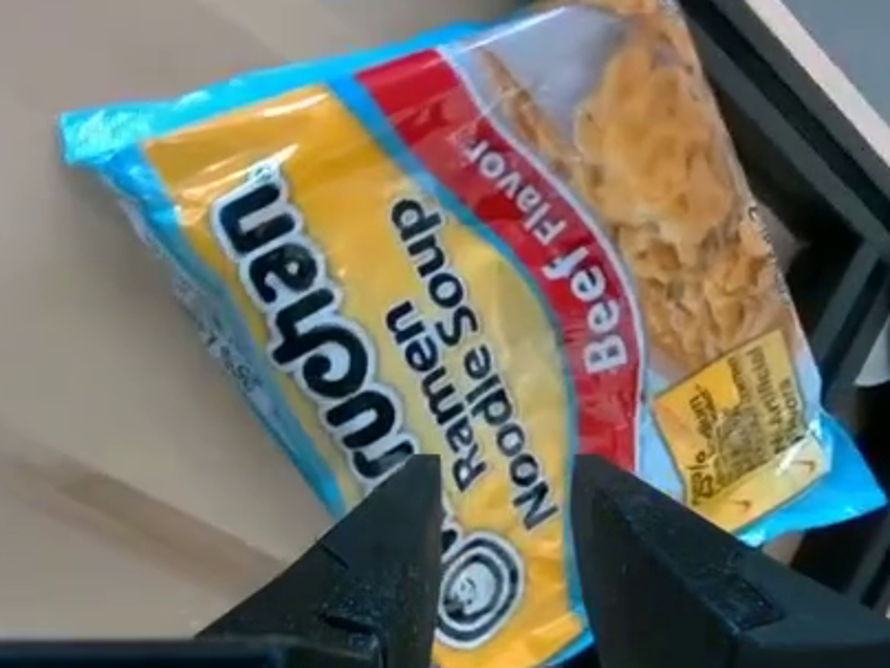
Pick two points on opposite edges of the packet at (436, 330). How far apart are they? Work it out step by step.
Physical span ≈ 10.3 cm
Edge pixels: (268, 426), (733, 161)
Apparent span = √((733 − 268)² + (426 − 161)²) = 535 px
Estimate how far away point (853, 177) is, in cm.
18.0
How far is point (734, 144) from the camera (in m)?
0.176
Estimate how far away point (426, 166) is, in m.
0.121
